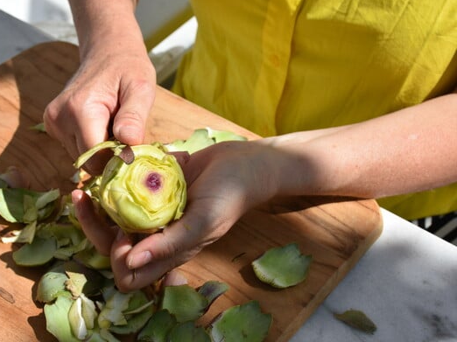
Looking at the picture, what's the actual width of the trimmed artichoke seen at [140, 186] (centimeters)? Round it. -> Just about 6 cm.
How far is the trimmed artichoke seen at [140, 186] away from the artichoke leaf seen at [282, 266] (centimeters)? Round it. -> Roughly 14 cm.
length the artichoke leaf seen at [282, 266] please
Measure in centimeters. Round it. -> Roughly 4 cm at its longest.
